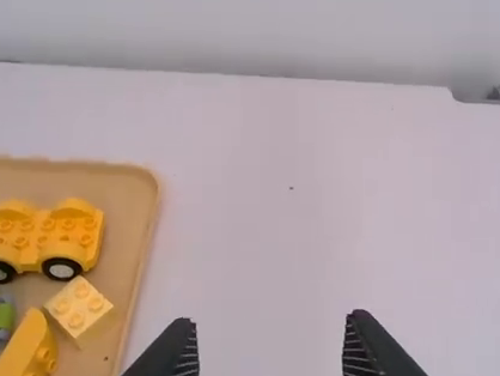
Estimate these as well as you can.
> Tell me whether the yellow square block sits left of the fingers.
yes
